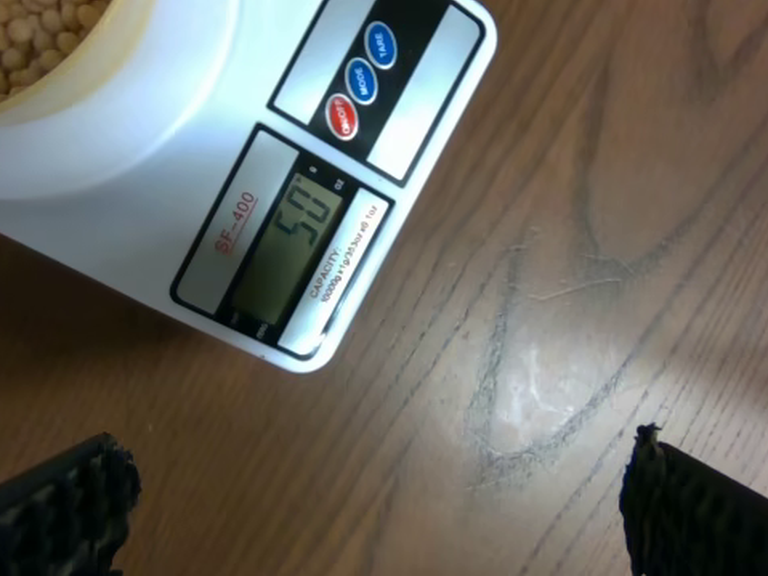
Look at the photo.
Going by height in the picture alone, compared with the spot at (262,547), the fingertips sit higher.
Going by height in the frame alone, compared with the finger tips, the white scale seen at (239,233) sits higher.
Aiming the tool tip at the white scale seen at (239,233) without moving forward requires 4.9 cm to the left and 1.0 cm up.
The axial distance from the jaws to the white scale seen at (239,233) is 9.9 cm.
